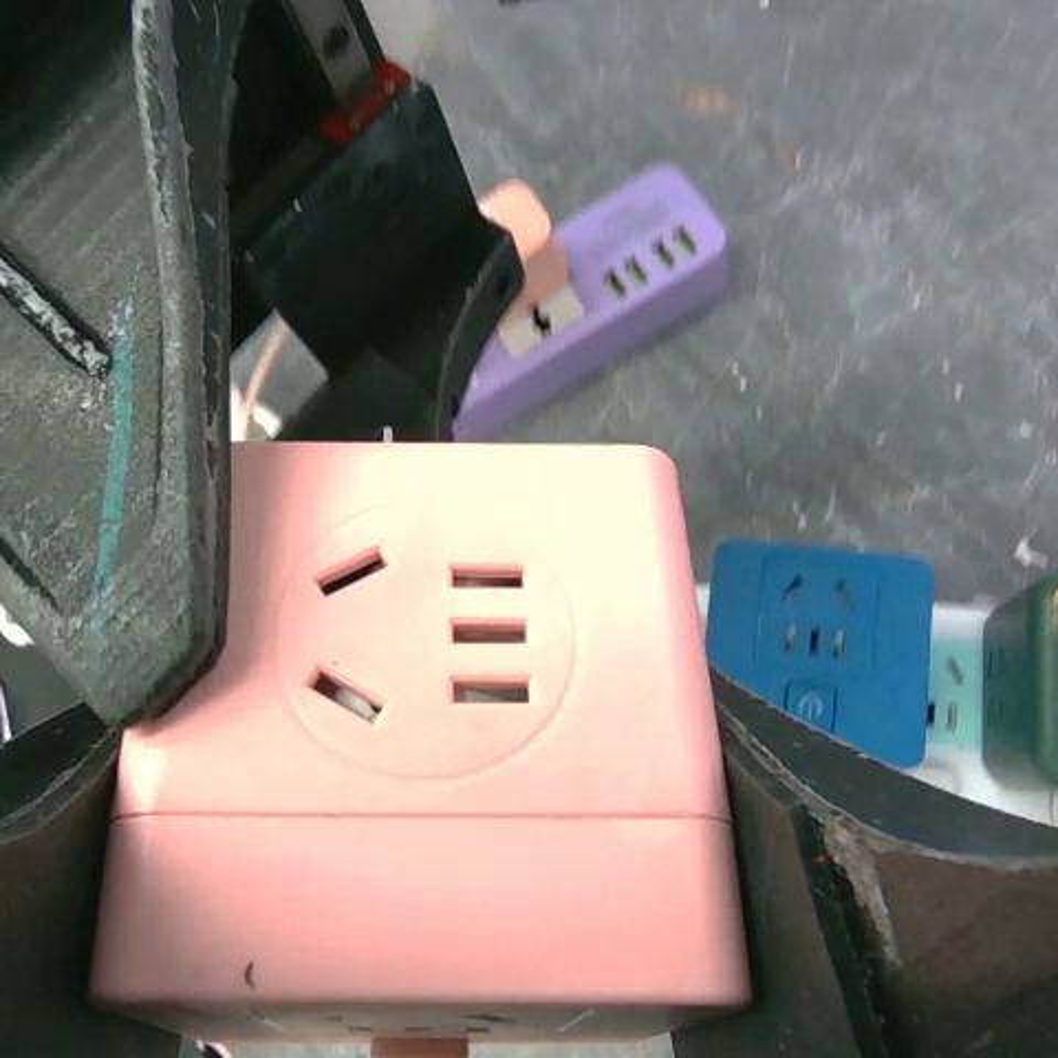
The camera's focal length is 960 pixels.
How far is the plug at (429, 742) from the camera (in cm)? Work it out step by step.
Physical size: about 5.7 cm
Edge pixels: (124, 742), (717, 742)
Size in the image = 717 - 124 = 593 px
Distance = focal length * physical size / size in the image = 960 * 5.7 / 593 = 9.2 cm
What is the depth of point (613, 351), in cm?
39.2
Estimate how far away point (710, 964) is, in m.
0.081
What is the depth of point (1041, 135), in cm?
36.8
